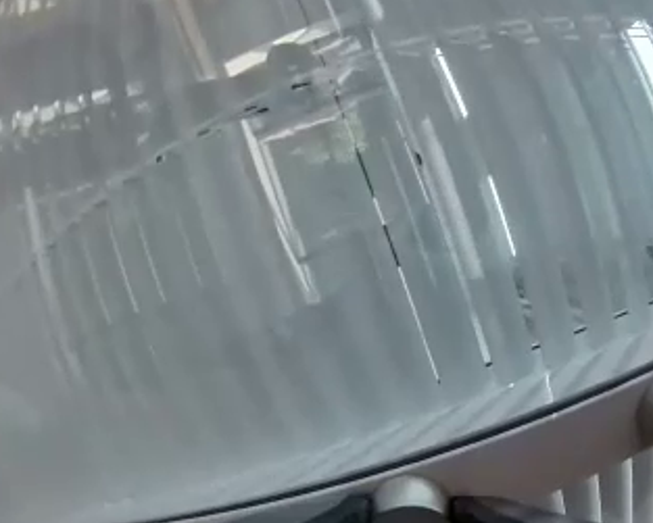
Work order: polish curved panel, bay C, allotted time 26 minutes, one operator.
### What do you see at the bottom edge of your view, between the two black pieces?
A rounded grey part

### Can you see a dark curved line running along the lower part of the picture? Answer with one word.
Yes

### What's the depth to the point at (x=593, y=123) (metres)? No need to be exact.
0.10 metres

### In this photo, does the point at (x=493, y=109) lie less than 0.06 metres from the point the shot was taken from?
nope

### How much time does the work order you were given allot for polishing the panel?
26 minutes

### So how far away from us is the point at (x=409, y=521) in this picture (metres)? No need to be exact.
0.08 metres

### What is the distance between the camera and the point at (x=218, y=213) (metres)? No need to be exact.
0.13 metres

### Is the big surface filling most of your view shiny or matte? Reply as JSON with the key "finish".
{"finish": "shiny"}

